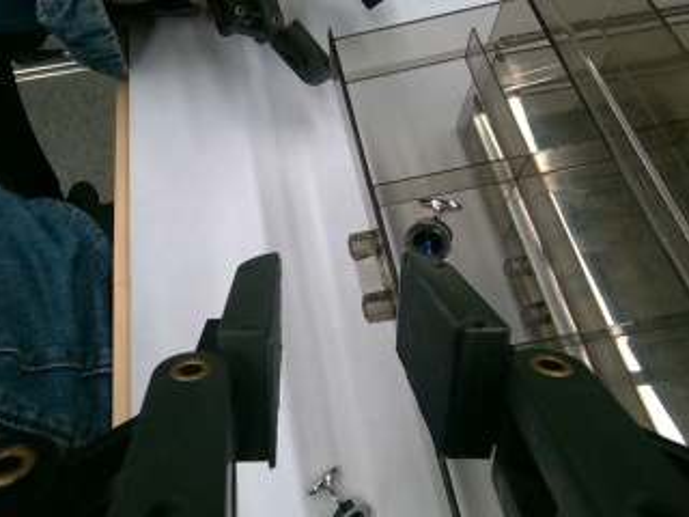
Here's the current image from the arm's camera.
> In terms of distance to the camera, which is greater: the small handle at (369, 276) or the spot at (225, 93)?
spot at (225, 93)
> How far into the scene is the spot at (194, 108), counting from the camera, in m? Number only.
0.309
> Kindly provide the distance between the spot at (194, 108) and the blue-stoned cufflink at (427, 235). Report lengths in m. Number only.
0.203
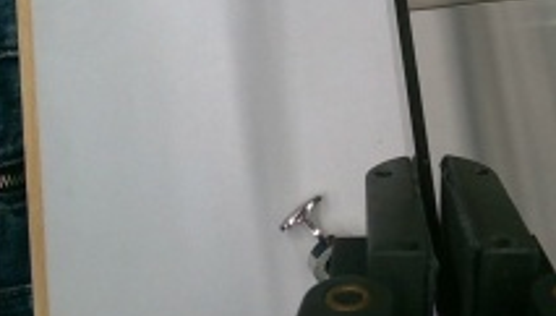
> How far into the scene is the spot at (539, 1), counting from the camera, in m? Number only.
0.192
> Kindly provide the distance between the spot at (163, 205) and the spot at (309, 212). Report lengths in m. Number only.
0.052
